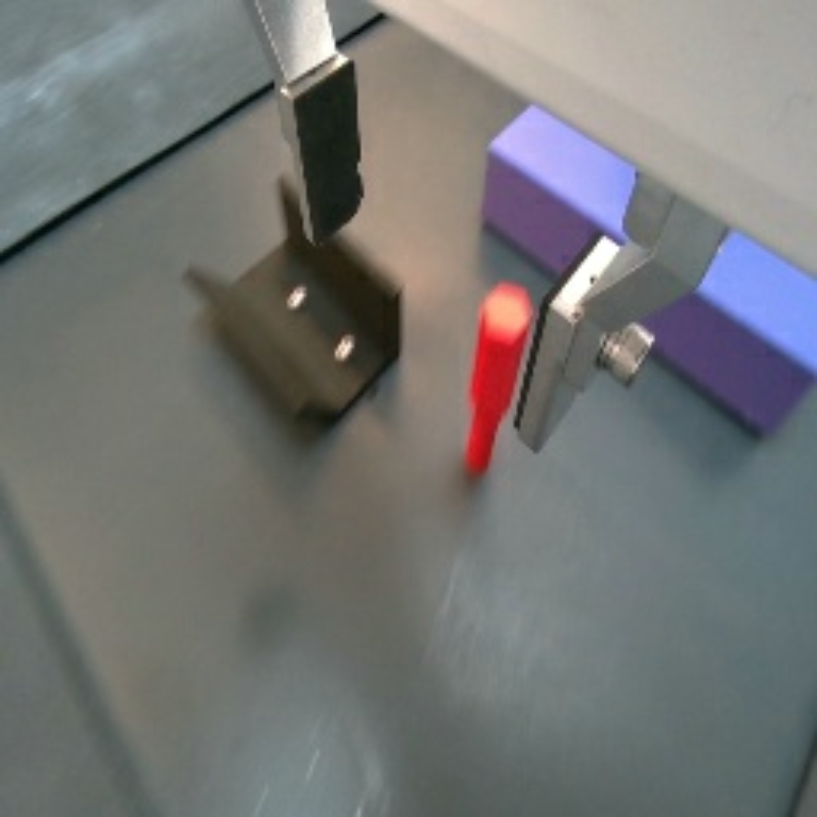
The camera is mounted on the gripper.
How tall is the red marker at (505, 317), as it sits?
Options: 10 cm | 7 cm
10 cm
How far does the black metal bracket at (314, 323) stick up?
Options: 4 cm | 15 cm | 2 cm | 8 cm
4 cm
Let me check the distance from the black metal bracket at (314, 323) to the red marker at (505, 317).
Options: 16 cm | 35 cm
16 cm
